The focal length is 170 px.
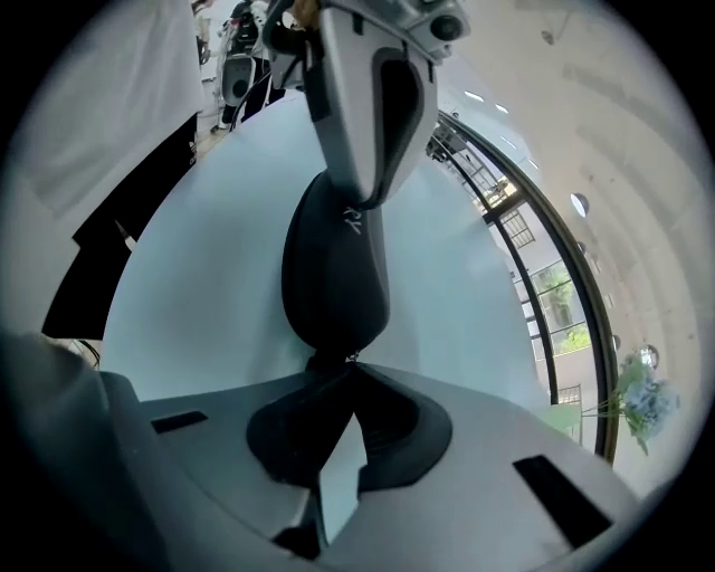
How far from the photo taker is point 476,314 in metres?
0.234

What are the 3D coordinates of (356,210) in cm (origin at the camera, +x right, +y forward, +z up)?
(-0.1, 10.3, 4.5)

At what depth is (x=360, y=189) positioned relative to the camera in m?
0.074

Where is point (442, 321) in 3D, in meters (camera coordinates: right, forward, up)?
(0.101, 0.186, -0.048)

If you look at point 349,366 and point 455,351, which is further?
point 455,351

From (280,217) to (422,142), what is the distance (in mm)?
128

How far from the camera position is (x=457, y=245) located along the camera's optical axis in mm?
305

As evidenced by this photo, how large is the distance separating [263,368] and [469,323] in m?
0.253

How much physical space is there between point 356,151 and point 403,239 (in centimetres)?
16.6

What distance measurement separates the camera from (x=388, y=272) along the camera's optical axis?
0.577 feet

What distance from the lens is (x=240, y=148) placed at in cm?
15.3

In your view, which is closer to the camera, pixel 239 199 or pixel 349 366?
pixel 349 366

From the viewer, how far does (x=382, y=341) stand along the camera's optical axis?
0.451 ft

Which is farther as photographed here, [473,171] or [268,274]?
[473,171]

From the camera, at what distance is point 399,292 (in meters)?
0.171

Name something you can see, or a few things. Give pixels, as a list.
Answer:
- black oval glasses case (336, 268)

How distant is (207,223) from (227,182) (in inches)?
2.22

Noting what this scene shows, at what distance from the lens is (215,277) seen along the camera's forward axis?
0.313ft
